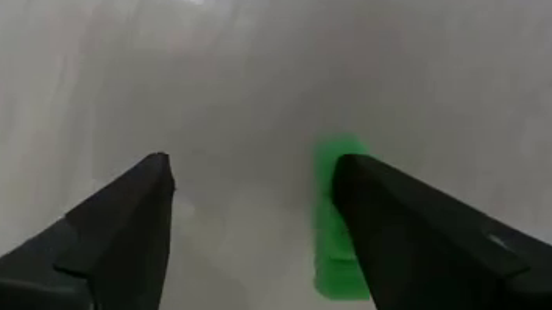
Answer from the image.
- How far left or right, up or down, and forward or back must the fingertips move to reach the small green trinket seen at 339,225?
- 0.016 m right, then 0.007 m down, then 0.008 m back.
